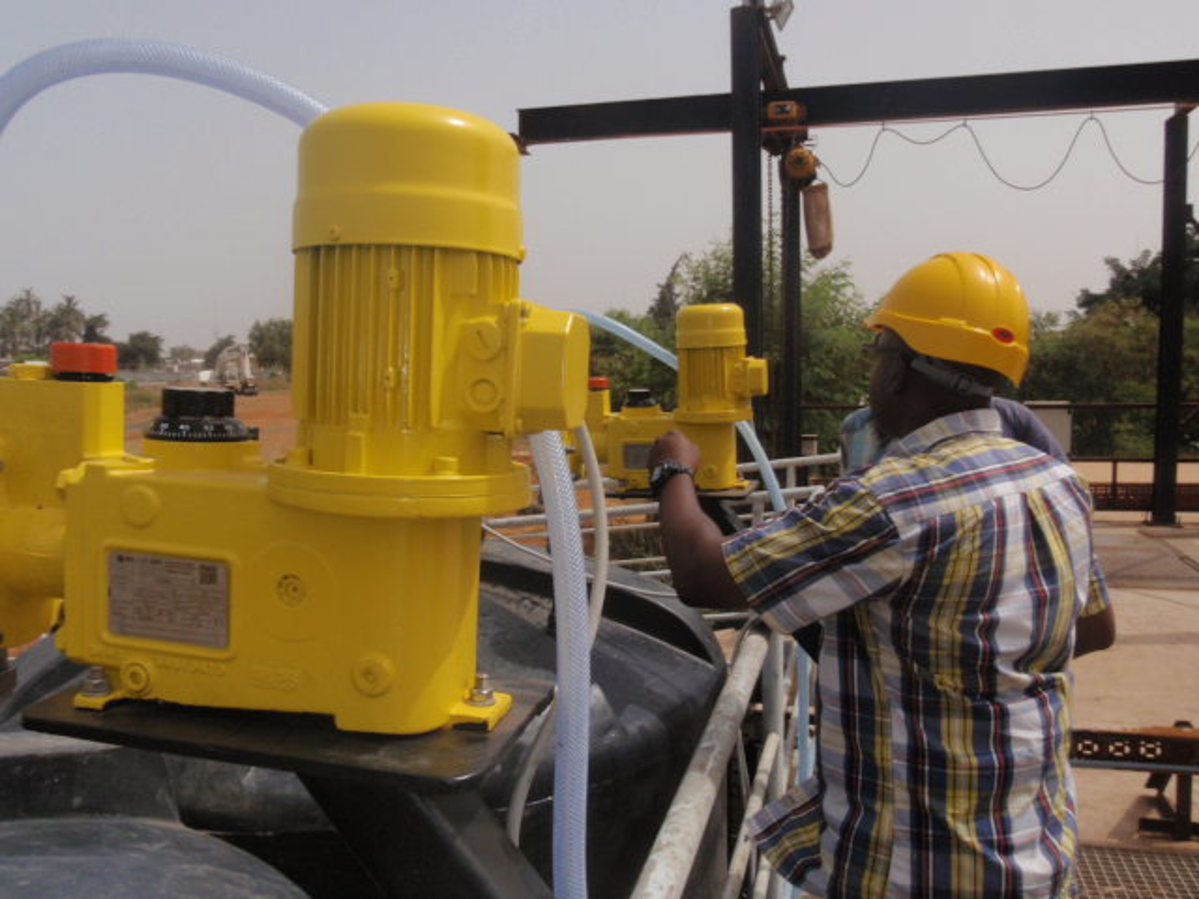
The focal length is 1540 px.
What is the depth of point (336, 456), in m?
2.499
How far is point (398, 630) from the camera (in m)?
2.492
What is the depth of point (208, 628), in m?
2.531
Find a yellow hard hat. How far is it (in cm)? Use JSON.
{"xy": [960, 313], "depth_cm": 299.4}
